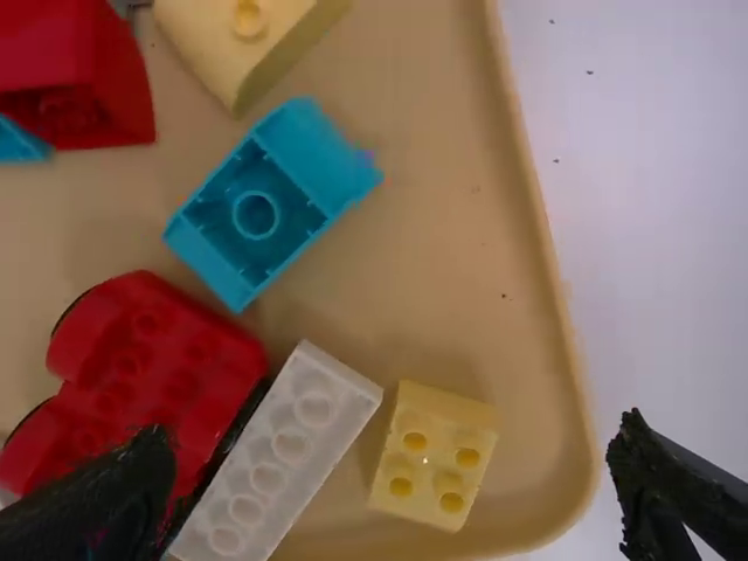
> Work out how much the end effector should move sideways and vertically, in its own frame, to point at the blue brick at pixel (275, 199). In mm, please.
Left: 31 mm, up: 38 mm
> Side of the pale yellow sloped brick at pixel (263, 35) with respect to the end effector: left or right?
Left
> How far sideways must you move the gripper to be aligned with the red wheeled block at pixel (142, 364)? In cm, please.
Left: 7.5 cm
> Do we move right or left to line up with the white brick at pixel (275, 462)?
Left
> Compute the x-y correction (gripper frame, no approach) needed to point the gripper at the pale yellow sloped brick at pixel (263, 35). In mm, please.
Left: 32 mm, up: 79 mm
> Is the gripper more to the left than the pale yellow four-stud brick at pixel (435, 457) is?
Yes
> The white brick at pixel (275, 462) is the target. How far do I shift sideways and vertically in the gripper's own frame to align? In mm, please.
Left: 37 mm, down: 48 mm
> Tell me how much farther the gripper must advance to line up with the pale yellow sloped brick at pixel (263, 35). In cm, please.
Approximately 6.4 cm
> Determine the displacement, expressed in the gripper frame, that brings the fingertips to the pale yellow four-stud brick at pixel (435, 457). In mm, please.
Right: 15 mm, down: 38 mm, forward: 34 mm
